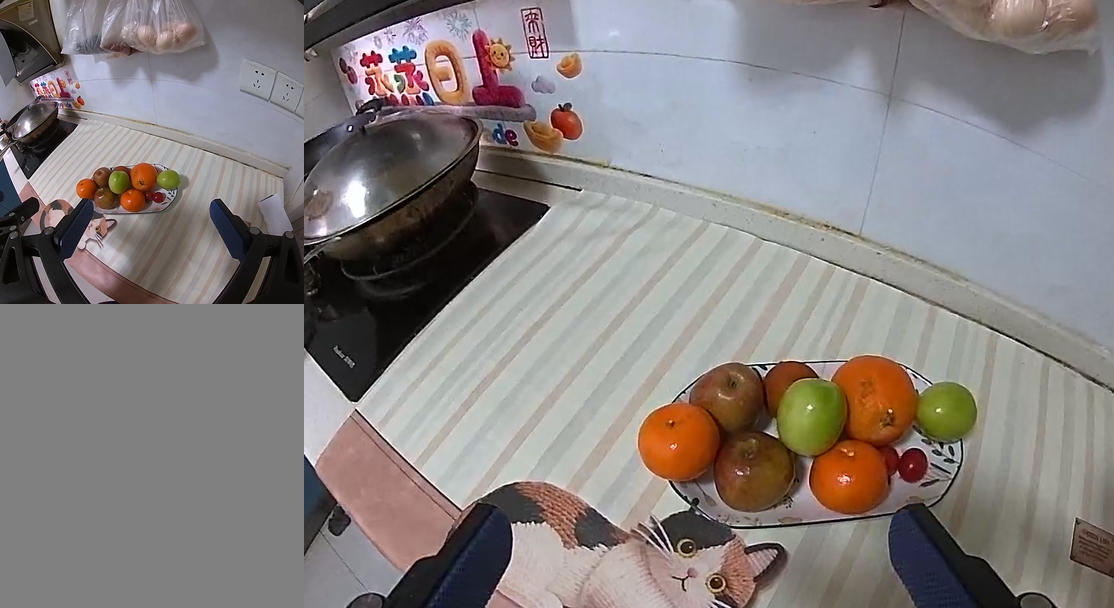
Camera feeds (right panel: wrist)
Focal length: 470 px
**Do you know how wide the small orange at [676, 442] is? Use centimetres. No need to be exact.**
I'd say 6 centimetres.

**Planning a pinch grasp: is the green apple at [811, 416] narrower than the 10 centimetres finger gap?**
yes

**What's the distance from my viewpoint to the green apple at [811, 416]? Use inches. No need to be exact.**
I'd estimate 13 inches.

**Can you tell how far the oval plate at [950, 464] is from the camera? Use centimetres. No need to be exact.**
Its depth is about 38 centimetres.

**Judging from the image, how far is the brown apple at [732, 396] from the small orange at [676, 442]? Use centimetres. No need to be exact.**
Best guess: 6 centimetres.

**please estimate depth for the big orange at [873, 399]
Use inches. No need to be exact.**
About 14 inches.

